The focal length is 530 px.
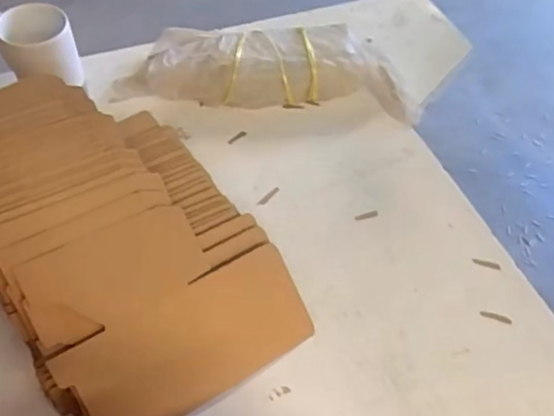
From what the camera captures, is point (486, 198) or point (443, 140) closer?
point (486, 198)

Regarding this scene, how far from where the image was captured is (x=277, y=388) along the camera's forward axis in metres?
0.55

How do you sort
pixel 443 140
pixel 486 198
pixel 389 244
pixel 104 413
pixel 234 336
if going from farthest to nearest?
pixel 443 140, pixel 486 198, pixel 389 244, pixel 234 336, pixel 104 413

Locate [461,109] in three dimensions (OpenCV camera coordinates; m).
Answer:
(0.714, -0.381, 2.021)

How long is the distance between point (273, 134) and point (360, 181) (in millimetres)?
148

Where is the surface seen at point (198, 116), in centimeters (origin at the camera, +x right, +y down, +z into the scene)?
(-11.5, -13.5, 79.3)

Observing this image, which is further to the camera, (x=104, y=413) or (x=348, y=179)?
(x=348, y=179)

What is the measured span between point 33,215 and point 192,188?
0.552ft

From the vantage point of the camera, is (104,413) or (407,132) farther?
(407,132)

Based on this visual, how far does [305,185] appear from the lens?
0.72 m

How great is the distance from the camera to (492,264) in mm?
643

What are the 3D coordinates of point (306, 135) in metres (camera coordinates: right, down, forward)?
(0.045, -0.106, 0.780)

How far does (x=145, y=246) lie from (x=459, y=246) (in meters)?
0.38

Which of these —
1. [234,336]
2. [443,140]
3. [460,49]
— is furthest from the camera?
[443,140]

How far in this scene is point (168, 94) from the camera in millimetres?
785

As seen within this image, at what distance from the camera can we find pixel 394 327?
59.9 cm

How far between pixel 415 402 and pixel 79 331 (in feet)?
1.13

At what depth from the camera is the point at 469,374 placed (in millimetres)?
568

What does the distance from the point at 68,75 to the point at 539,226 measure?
1.49m

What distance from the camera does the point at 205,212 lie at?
60.0 centimetres

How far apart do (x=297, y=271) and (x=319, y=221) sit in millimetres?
83

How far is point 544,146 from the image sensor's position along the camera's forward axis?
6.468 ft

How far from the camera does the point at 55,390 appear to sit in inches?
20.76
